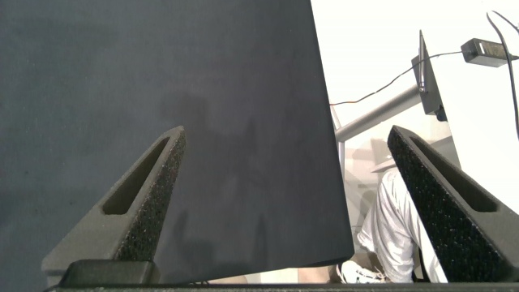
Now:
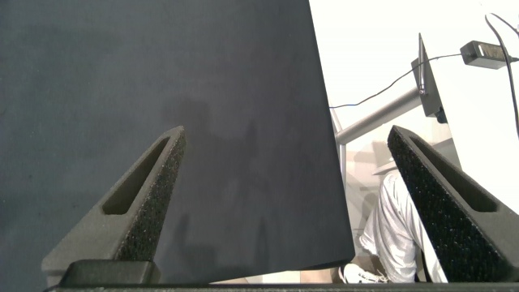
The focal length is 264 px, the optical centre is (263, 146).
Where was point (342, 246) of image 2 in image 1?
[341, 244]
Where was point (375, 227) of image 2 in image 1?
[373, 224]
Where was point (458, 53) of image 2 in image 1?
[459, 51]
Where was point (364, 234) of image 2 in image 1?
[362, 231]
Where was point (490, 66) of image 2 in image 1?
[491, 65]
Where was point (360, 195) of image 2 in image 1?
[358, 192]
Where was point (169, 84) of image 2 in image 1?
[168, 80]
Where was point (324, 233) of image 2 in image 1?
[323, 231]
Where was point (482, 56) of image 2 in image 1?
[482, 54]
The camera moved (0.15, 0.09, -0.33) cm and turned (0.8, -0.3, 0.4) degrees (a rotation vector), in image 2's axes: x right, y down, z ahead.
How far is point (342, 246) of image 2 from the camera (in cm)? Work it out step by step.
Match in image 1: (341, 244)
Lens distortion: small
With the camera's turn undone = (341, 244) rotated by (-0.8, 0.3, -0.4) degrees = (344, 248)
Shift in x = 344 - 342 = 2 px, too small to triangulate
Depth: about 38.6 cm
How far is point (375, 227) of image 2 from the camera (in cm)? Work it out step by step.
Match in image 1: (373, 224)
Lens distortion: small
With the camera's turn undone = (373, 224) rotated by (-0.8, 0.3, -0.4) degrees = (376, 227)
Shift in x = 376 - 375 = 1 px, too small to triangulate
Depth: about 88.5 cm
